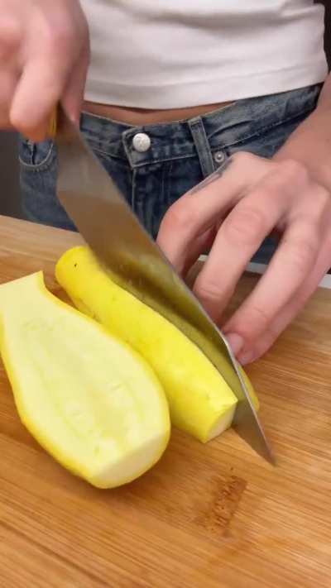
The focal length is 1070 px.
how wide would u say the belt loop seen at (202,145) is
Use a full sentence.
The physical width of the belt loop seen at (202,145) comes out to 1.1 centimetres.
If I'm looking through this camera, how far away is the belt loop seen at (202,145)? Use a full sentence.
The depth of the belt loop seen at (202,145) is 88.5 centimetres.
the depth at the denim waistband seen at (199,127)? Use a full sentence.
Seen from the camera, the denim waistband seen at (199,127) lies at a depth of 87.9 centimetres.
